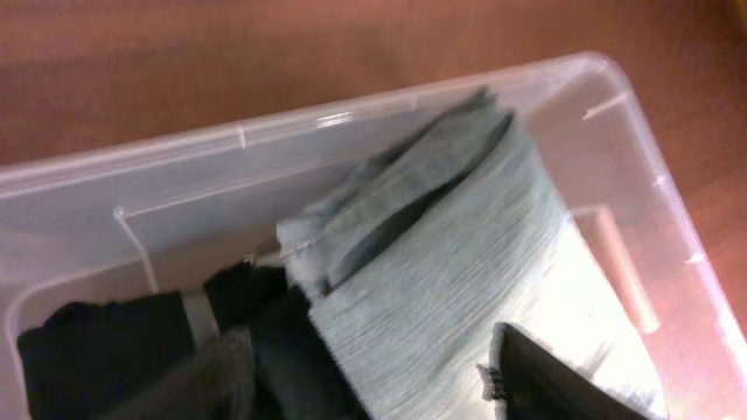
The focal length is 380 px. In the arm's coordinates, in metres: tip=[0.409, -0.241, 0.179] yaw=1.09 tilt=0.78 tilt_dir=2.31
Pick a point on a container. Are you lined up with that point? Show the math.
Container: at (128, 217)
Where the gripper would land if lowered straight down: (319, 332)
Gap right in the picture: about -0.086 m
Gap up in the picture: about 0.051 m
Picture right, in the arm's axes = (cos(yaw), sin(yaw)) = (cos(1.09), sin(1.09)) = (0.462, 0.887)
Picture up, in the arm's axes = (-sin(yaw), cos(yaw)) = (-0.887, 0.462)
Move = gap right * picture right + gap up * picture up = -0.086 * (0.462, 0.887) + 0.051 * (-0.887, 0.462) = (-0.085, -0.053) m
Target = tip + move = (0.409, -0.241) + (-0.085, -0.053) = (0.324, -0.294) m
Distance to move = sqrt((-0.085)^2 + (-0.053)^2) = 0.100 m
Lined up (within 0.02 m)? 0.100 >= 0.02, so no
